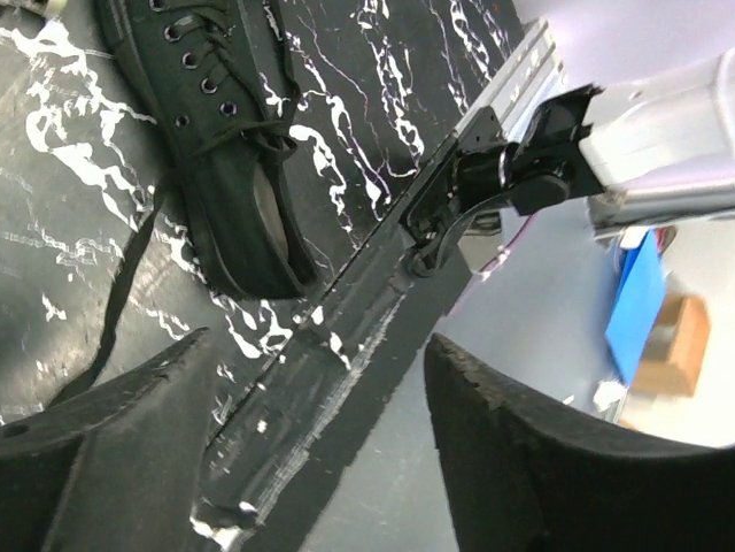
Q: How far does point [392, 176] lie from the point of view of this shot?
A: 45.6 cm
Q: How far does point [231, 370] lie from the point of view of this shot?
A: 33.7 cm
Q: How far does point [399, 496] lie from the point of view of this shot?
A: 46.0 cm
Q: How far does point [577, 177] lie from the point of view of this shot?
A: 42.3 cm
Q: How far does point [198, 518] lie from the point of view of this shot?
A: 31.9 cm
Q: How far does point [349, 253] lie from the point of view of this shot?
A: 41.7 cm
